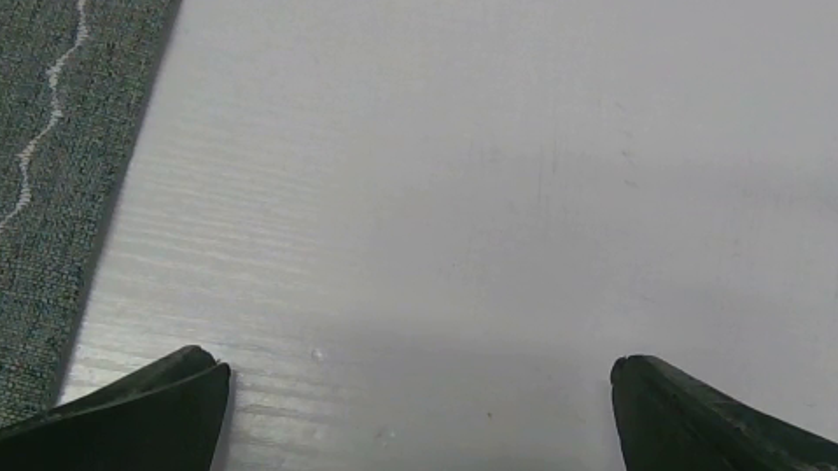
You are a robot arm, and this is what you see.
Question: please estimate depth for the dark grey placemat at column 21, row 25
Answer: 0.170 m

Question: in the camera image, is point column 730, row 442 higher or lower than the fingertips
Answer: lower

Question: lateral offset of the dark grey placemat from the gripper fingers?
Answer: left 0.099 m

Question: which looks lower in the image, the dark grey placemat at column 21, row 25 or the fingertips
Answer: the fingertips

